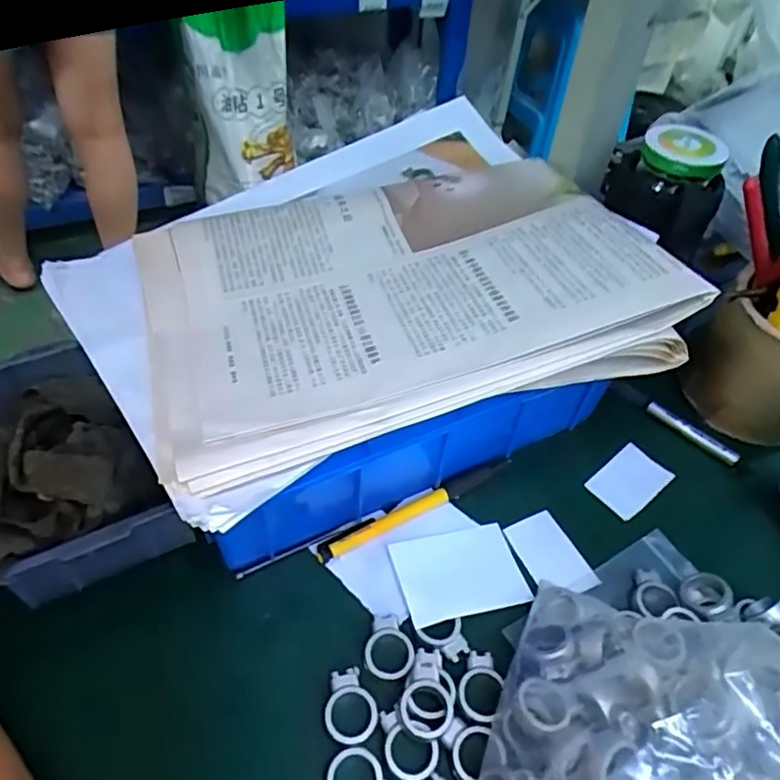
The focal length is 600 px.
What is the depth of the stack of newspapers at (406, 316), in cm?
35.2
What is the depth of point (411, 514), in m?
0.371
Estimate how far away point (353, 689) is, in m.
0.292
